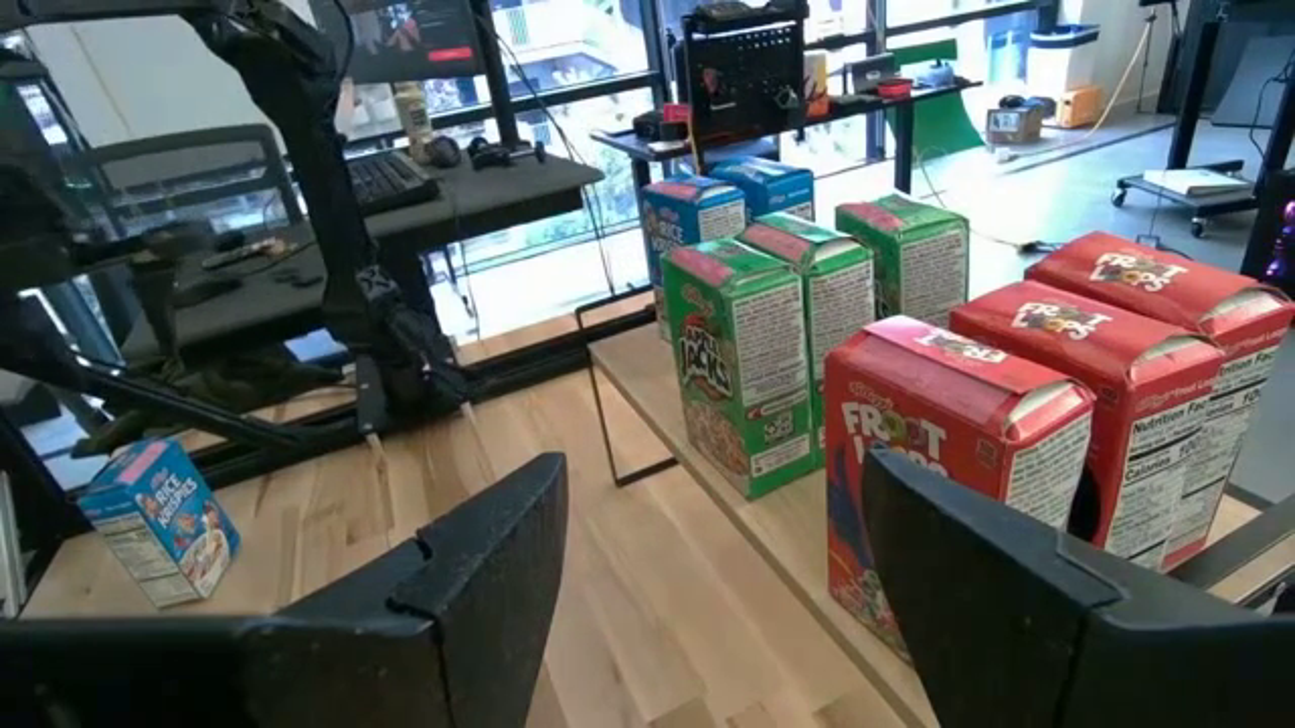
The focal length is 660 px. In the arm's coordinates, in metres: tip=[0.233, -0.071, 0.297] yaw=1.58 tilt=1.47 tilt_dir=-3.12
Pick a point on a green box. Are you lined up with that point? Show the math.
Green box: at (824, 253)
Where the gripper would land if lowered straight down: below the image
Offset right in the image ≈ 0.062 m
Offset up in the image ≈ 0.214 m
Image right, in the arm's axes = (cos(yaw), sin(yaw)) = (cos(1.58), sin(1.58)) = (-0.009, 1.000)
Image up, in the arm's axes = (-sin(yaw), cos(yaw)) = (-1.000, -0.009)
Move = offset right × image right + offset up × image up = 0.062 × (-0.009, 1.000) + 0.214 × (-1.000, -0.009) = (-0.215, 0.060) m
Goal = tip + move = (0.233, -0.071) + (-0.215, 0.060) = (0.018, -0.011) m
Distance to move = √((-0.215)² + 0.060²) = 0.223 m
Lined up (within 0.02 m)? 0.223 ≥ 0.02, so no
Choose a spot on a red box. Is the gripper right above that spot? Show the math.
Red box: at (1130, 276)
Where the gripper would land if lowered straight down: below the image
Offset right in the image ≈ 0.159 m
Offset up in the image ≈ 0.141 m
Image right, in the arm's axes = (cos(yaw), sin(yaw)) = (cos(1.58), sin(1.58)) = (-0.009, 1.000)
Image up, in the arm's axes = (-sin(yaw), cos(yaw)) = (-1.000, -0.009)
Move = offset right × image right + offset up × image up = 0.159 × (-0.009, 1.000) + 0.141 × (-1.000, -0.009) = (-0.142, 0.158) m
Goal = tip + move = (0.233, -0.071) + (-0.142, 0.158) = (0.091, 0.087) m
Distance to move = √((-0.142)² + 0.158²) = 0.212 m
Lined up (within 0.02 m)? 0.212 ≥ 0.02, so no
